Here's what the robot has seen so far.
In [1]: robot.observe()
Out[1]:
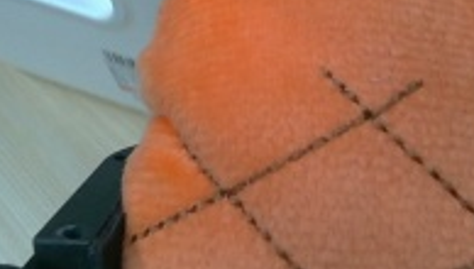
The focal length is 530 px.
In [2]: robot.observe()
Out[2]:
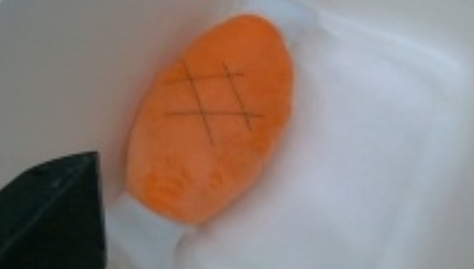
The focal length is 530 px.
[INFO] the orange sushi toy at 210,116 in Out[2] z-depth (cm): 27
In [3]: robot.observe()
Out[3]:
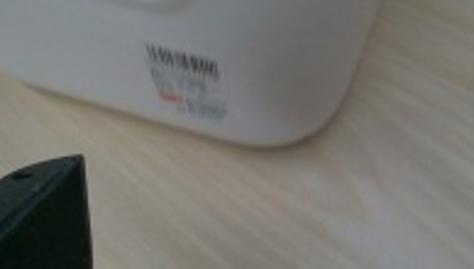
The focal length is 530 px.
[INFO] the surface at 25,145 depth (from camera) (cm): 23
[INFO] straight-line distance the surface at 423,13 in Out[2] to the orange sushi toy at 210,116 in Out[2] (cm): 16
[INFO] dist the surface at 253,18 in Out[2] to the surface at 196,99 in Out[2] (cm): 6
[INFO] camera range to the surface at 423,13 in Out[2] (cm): 33
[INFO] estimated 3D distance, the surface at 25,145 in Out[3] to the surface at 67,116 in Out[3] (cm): 2
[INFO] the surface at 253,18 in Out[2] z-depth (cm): 30
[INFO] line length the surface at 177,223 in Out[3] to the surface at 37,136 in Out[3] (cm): 8
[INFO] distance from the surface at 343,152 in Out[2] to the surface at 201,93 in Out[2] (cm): 9
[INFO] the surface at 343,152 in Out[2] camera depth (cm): 31
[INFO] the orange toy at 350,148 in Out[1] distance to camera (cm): 7
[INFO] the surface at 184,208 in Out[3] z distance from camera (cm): 21
